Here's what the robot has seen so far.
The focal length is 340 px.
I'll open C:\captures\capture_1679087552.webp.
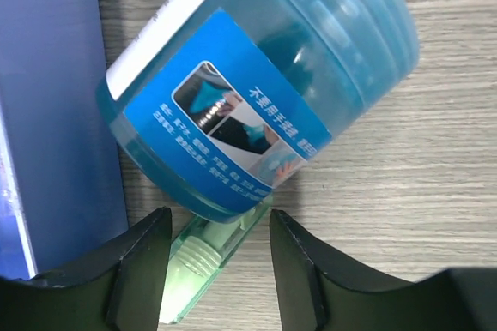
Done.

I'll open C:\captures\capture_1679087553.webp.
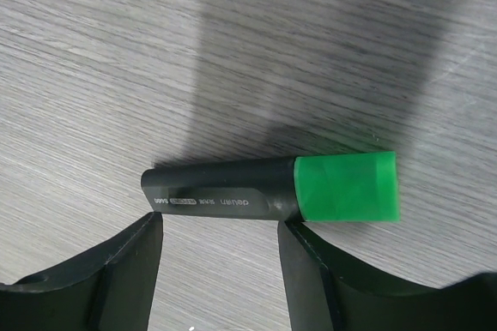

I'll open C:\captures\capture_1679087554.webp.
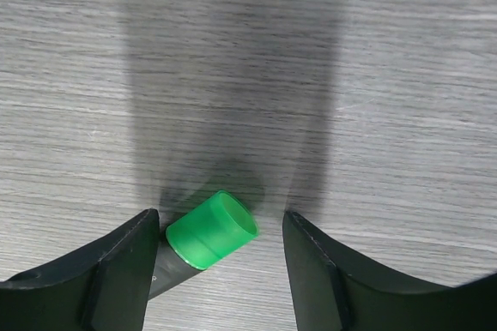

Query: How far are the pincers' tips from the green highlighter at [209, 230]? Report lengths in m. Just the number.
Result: 0.012
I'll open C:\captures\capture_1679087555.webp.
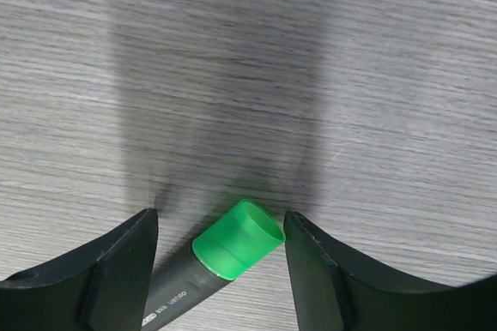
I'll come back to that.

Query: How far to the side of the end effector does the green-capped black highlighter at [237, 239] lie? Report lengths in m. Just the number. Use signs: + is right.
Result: 0.008
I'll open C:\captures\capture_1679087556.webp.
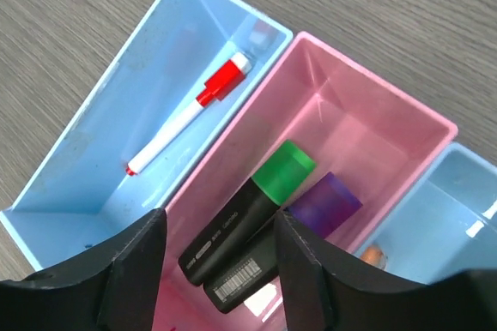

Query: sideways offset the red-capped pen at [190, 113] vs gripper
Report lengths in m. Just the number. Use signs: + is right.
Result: -0.021
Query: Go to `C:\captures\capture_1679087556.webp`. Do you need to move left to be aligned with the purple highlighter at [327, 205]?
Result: no
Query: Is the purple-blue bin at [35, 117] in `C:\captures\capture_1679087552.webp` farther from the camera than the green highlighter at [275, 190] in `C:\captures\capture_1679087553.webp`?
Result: no
